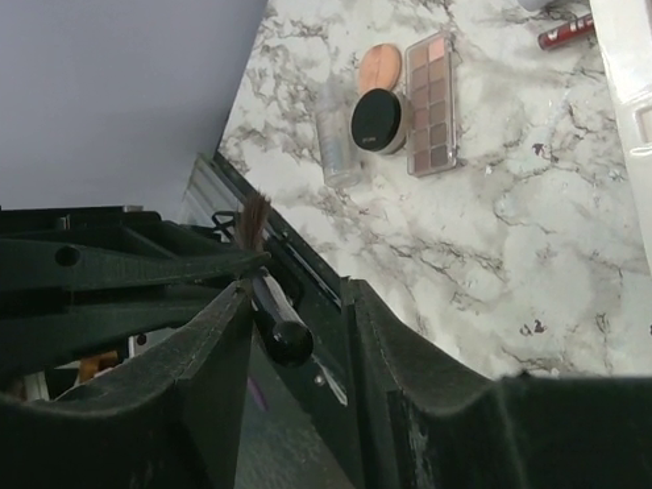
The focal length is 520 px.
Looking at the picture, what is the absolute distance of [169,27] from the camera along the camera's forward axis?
0.745m

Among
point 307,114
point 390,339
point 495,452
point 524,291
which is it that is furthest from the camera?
point 307,114

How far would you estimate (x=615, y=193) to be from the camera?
35.1 cm

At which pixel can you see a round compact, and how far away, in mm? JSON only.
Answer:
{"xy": [378, 120], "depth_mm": 501}

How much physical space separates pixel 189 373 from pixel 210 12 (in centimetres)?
79.4

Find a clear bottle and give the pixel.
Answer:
[335, 133]

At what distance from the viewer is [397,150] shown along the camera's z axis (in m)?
0.516

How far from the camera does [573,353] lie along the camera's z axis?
366 mm

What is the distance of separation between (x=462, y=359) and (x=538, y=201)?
0.144 m

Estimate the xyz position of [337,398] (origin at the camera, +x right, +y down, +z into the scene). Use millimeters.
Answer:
(12, 162, 553)

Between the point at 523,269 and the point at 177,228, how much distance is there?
0.886ft

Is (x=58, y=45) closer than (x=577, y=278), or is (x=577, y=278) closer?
(x=577, y=278)

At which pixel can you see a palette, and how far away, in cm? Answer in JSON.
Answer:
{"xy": [432, 104], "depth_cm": 47.5}

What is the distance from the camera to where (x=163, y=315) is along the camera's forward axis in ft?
0.700

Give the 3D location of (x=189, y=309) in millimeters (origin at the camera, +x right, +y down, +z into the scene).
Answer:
(-57, 27, 214)

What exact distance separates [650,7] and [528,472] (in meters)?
0.148

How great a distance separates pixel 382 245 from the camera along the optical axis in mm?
523

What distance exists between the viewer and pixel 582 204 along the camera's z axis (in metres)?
0.368

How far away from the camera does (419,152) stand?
1.602 ft

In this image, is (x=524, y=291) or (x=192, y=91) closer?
(x=524, y=291)
